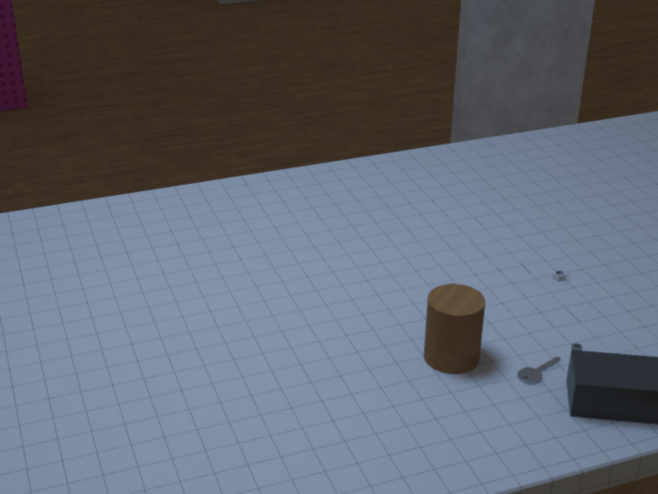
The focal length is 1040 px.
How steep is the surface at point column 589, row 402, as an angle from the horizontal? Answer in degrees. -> 90°
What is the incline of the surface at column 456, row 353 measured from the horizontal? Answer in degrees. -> 90°
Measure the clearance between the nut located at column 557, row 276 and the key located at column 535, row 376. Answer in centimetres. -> 14 centimetres
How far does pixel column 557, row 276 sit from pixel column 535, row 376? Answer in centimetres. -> 17 centimetres
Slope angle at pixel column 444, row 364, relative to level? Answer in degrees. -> 90°
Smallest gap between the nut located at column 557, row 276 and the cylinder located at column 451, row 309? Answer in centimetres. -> 16 centimetres
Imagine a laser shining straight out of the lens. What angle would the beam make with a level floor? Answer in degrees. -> 31°
